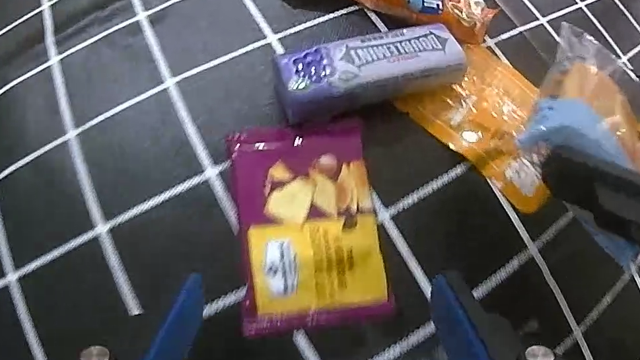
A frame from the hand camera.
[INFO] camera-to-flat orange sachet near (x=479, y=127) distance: 16 cm
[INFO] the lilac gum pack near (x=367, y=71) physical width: 3 cm
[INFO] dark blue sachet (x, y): Can't see any dark blue sachet
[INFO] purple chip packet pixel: (x=308, y=232)
